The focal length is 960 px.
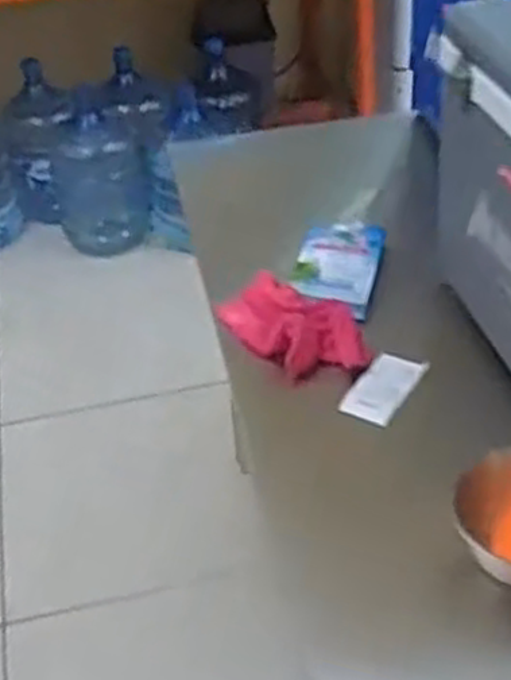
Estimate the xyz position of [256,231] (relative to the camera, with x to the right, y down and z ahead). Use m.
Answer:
(0.005, -0.267, 2.382)

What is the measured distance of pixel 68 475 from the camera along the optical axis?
219.3 cm

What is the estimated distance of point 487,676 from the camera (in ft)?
3.733

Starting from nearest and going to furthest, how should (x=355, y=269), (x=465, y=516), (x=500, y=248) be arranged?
(x=465, y=516)
(x=500, y=248)
(x=355, y=269)

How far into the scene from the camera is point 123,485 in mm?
2139

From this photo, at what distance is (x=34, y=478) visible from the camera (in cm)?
220.8

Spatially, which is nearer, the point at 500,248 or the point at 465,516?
the point at 465,516

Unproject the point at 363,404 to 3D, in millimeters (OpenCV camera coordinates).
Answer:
(134, 80, 1182)

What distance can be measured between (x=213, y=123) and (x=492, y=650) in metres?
2.075

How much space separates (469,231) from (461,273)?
0.070m

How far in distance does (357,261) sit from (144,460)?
3.022 feet

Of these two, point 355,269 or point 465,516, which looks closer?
point 465,516

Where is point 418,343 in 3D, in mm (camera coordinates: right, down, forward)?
(224, 5, 1309)

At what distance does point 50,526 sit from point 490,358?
1212mm

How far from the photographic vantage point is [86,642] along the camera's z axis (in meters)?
1.876

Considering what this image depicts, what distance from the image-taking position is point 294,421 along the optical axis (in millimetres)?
1285

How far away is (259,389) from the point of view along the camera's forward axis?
4.218 feet

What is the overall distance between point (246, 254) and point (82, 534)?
787mm

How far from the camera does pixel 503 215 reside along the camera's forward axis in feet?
3.729

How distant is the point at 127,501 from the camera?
210.8 centimetres

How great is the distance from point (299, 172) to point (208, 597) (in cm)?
103.5

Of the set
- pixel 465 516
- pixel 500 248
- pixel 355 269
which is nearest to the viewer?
pixel 465 516
